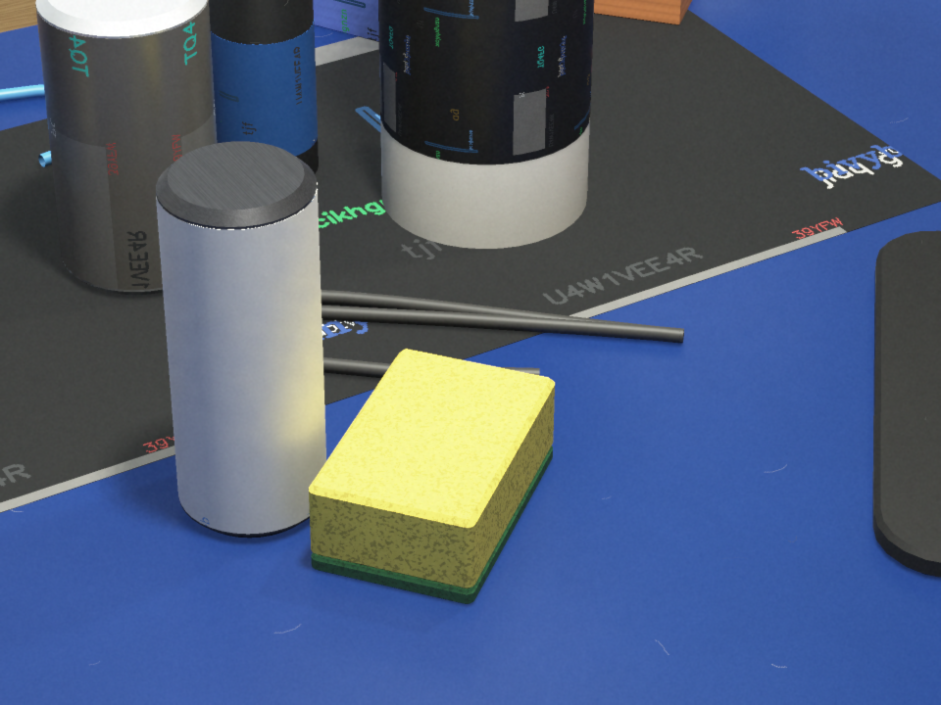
closer one (the surface at <521, 385>, the surface at <32, 70>) ... The surface at <521, 385>
viewer distance to the sponge at <432, 476> ... 86 centimetres
camera-nearest of the surface at <658, 338> and the can at <243, 335> ... The can at <243, 335>
